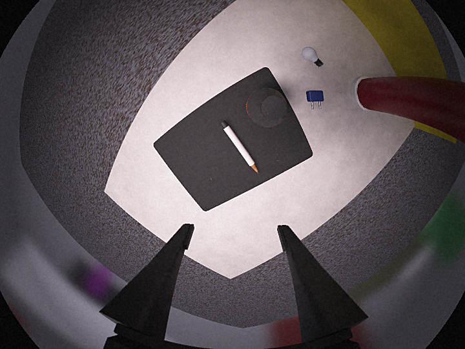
### fingers to the point at (x=261, y=196) how far
A. 0.215 meters
B. 0.302 meters
B

### Is it an upward or downward move in the gripper's image to point at the marker at (x=238, y=145)?
A. down
B. up
B

### If I wanted my jaws lined up with the bottle at (x=267, y=107), how far would I slide sideways?
A. 0.037 meters to the right
B. 0.037 meters to the left
A

### What planar nudge makes the fingers point straight at the charger at (x=314, y=97)?
A. 0.166 meters to the left / 0.127 meters down
B. 0.166 meters to the right / 0.127 meters up
C. 0.166 meters to the right / 0.127 meters down
D. 0.166 meters to the left / 0.127 meters up
B

### For the marker at (x=238, y=145), what's the left/right correction for the gripper?
0.004 meters to the right

### Work out how far left or right the bulb at (x=311, y=56) is from the claw.
A. 0.154 meters to the left
B. 0.154 meters to the right
B

### Looking at the image, how far left or right of the fingertips is the point at (x=219, y=232)?
A. 0.051 meters to the left
B. 0.051 meters to the right
A

### how far ahead along the gripper direction is the bulb at (x=311, y=56)
A. 0.357 meters
B. 0.225 meters
B

